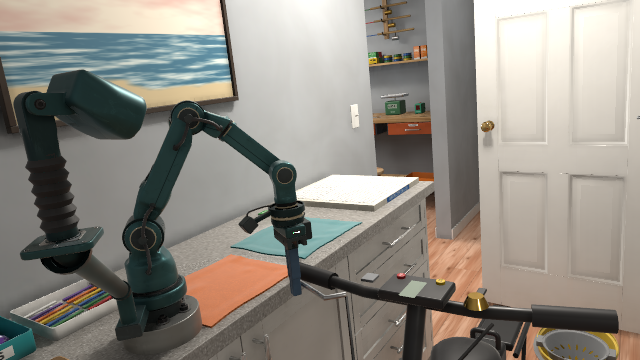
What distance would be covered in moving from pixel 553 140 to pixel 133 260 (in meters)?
2.086

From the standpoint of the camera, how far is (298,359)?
1.208m

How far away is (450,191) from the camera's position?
3.651m

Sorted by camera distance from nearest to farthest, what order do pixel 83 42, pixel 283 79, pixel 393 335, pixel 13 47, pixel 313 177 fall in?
pixel 13 47
pixel 83 42
pixel 393 335
pixel 283 79
pixel 313 177

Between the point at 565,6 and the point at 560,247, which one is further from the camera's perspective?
the point at 560,247

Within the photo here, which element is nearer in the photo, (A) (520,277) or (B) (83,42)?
(B) (83,42)

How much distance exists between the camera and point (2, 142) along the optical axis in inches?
40.51

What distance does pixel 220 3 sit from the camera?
1.540 meters

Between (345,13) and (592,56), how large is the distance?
1.131 meters

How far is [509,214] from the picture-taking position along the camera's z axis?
8.234ft

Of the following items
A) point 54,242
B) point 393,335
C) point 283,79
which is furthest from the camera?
point 283,79

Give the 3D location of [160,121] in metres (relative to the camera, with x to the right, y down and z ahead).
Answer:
(-0.464, -0.170, 1.374)

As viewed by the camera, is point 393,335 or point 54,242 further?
point 393,335

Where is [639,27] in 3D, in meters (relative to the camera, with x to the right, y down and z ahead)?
(1.343, -0.641, 1.983)

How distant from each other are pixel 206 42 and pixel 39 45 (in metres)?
0.521

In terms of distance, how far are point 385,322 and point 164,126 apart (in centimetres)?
98.2

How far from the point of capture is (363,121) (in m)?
2.421

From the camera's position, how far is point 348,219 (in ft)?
4.926

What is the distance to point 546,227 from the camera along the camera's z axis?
2409 mm

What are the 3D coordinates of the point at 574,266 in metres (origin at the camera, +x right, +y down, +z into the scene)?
(1.280, 0.435, 2.374)

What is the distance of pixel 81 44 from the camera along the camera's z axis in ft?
3.796

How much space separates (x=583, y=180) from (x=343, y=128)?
1175 millimetres

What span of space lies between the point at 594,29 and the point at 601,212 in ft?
2.763
